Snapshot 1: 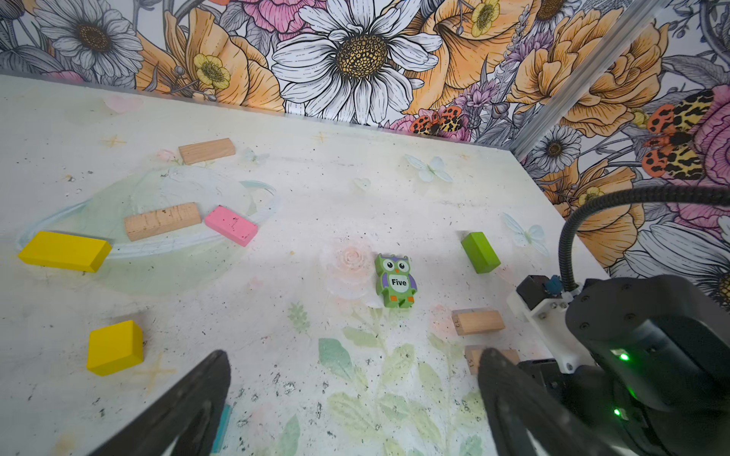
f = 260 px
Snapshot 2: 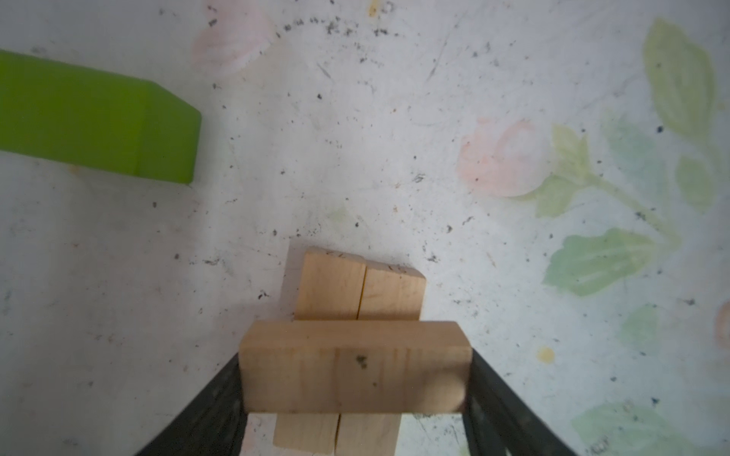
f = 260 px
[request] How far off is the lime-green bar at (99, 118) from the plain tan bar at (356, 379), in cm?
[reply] 11.2 cm
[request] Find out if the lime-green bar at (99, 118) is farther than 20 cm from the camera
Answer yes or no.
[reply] No
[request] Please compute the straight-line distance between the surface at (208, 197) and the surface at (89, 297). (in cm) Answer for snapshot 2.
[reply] 6.7 cm
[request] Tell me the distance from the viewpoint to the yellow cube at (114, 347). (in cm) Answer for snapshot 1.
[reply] 22.1 cm
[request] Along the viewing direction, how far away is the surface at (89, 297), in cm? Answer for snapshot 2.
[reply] 11.2 cm
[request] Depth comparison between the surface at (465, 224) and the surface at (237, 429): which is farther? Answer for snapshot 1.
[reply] The surface at (465, 224)
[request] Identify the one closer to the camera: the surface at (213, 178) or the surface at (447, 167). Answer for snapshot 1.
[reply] The surface at (213, 178)
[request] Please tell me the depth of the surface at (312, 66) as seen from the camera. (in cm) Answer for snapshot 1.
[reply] 51.5 cm
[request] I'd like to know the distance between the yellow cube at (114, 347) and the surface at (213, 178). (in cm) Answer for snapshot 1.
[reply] 23.7 cm
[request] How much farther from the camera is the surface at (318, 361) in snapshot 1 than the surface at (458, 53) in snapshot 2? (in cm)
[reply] 17.5 cm
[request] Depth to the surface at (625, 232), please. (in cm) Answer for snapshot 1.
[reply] 58.1 cm
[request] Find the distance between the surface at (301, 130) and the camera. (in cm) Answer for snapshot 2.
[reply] 11.2 cm
